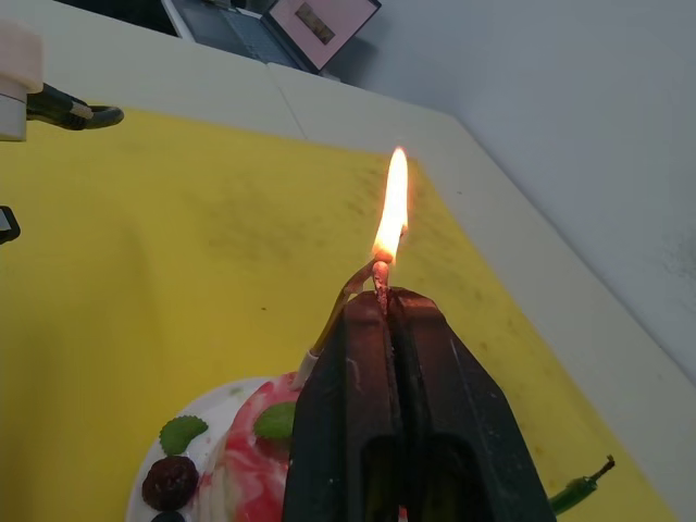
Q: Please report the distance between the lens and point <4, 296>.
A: Roughly 19.4 centimeters.
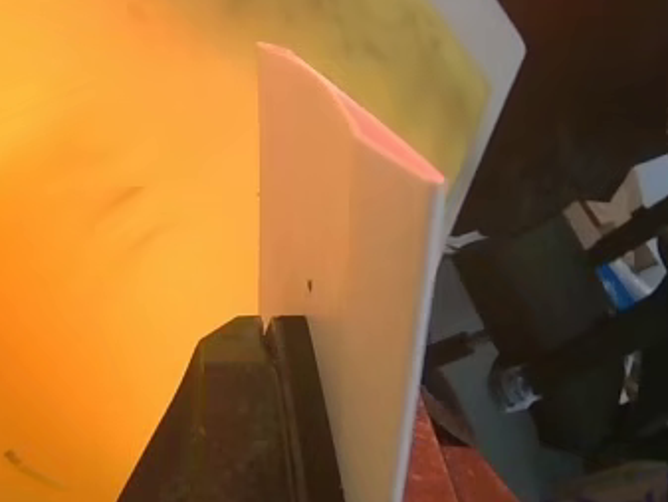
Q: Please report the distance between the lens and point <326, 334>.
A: Roughly 7.0 centimeters.
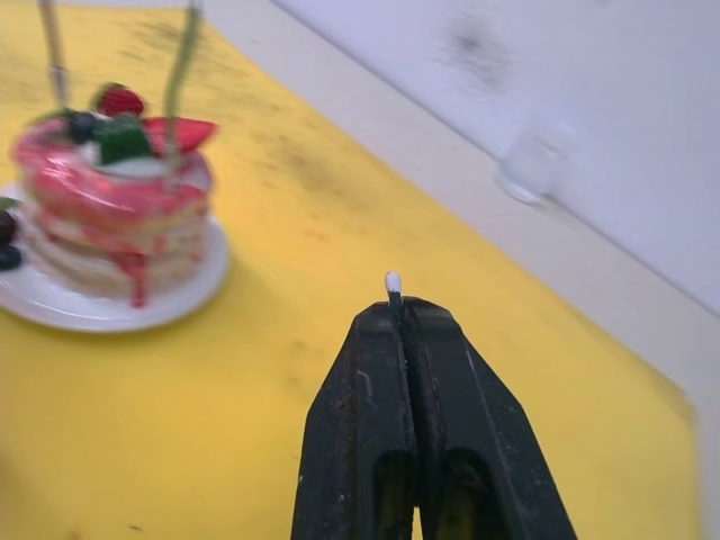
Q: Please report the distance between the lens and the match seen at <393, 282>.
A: Roughly 11.1 centimeters.
